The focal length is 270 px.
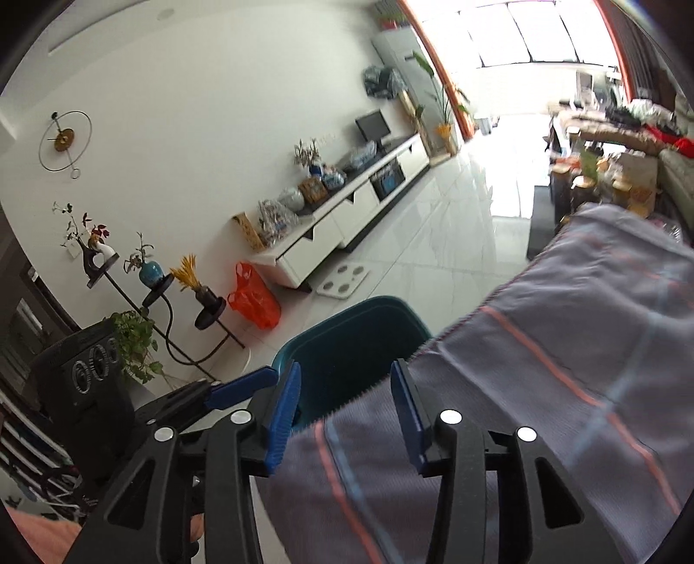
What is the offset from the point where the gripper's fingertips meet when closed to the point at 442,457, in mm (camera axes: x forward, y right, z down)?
(-67, 27, 8)

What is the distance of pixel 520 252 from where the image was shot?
1.147 metres

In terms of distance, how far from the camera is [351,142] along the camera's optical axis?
2.134 meters

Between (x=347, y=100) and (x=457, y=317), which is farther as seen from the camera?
(x=347, y=100)

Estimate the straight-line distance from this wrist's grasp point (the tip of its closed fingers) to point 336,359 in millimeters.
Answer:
267

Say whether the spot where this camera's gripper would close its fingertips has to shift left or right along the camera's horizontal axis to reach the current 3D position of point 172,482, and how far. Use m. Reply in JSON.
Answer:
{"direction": "left", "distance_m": 0.047}

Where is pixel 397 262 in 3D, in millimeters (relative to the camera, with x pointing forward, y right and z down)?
(1562, 329, -220)

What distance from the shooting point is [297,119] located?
1.753 m

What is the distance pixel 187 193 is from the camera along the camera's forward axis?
136.8 cm

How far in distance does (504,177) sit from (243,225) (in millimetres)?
2060

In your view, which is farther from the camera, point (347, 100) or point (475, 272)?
point (347, 100)

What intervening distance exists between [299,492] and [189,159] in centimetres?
182.4

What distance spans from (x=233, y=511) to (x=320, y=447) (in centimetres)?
14.4

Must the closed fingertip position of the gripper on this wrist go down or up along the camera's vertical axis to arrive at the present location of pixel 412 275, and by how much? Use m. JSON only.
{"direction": "up", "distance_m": 0.163}

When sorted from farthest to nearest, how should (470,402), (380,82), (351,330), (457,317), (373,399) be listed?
(380,82), (457,317), (351,330), (373,399), (470,402)

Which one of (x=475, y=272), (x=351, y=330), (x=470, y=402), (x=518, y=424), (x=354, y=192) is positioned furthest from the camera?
(x=354, y=192)

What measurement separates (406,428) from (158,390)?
6.039 ft

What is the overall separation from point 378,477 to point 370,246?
5.783 feet

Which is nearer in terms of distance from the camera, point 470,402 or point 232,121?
point 470,402

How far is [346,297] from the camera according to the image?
5.007ft

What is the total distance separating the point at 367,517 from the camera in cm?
12.1

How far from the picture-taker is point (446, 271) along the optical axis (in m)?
1.312

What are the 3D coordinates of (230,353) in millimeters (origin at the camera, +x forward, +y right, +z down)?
(1633, -745, 359)

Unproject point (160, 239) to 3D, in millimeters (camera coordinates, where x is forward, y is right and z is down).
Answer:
(1309, -1102, -361)

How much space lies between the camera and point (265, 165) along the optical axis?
167.7 cm

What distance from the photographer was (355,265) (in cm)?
172.8

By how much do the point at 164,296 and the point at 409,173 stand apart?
85.02 inches
